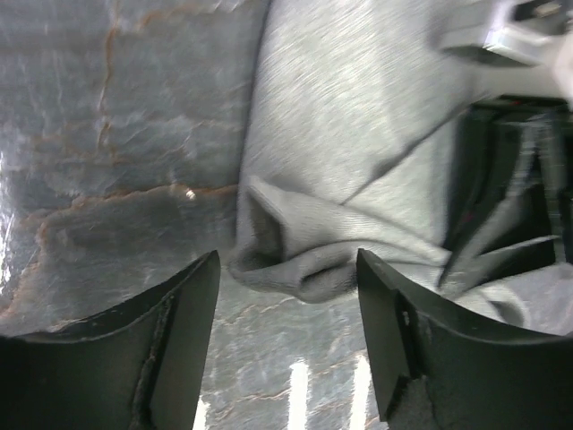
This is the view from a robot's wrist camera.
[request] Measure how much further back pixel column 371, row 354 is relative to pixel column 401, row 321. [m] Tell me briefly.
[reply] The depth of pixel column 371, row 354 exceeds that of pixel column 401, row 321 by 0.034 m.
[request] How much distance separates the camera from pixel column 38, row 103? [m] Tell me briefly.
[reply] The range from the camera to pixel column 38, row 103 is 0.118 m.
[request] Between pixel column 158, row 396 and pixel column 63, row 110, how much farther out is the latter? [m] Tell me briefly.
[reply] The front-to-back separation from pixel column 158, row 396 back to pixel column 63, row 110 is 0.041 m.
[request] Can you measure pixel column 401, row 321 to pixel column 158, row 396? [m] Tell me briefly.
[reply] The distance separating pixel column 401, row 321 and pixel column 158, row 396 is roughly 0.061 m.
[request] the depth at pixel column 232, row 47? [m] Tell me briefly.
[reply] From the lens, pixel column 232, row 47 is about 0.151 m away.
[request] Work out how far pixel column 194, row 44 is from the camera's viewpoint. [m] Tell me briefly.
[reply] Looking through the camera, pixel column 194, row 44 is about 0.142 m away.
